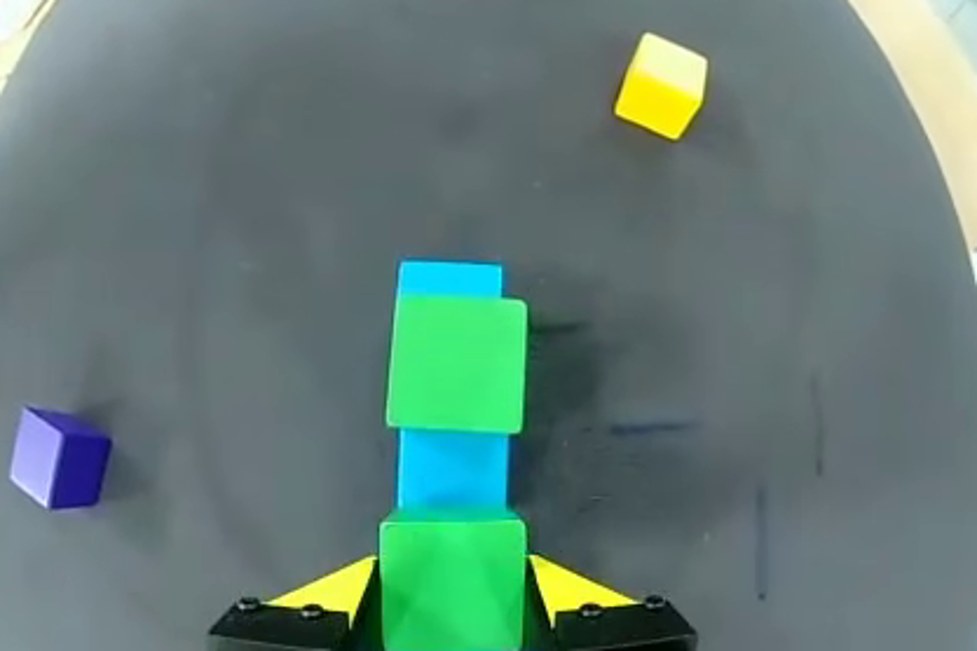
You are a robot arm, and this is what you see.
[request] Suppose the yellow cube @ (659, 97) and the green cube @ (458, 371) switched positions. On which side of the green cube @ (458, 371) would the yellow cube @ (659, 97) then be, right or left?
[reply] left
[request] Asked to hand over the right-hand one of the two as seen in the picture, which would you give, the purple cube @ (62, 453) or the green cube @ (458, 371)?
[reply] the green cube
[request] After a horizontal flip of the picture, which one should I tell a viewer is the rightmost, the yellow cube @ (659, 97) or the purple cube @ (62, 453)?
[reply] the purple cube
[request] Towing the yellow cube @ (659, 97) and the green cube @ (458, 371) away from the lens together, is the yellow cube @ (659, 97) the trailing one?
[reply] no
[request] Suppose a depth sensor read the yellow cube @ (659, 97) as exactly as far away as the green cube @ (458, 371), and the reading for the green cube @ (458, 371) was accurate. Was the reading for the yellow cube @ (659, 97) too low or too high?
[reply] too low
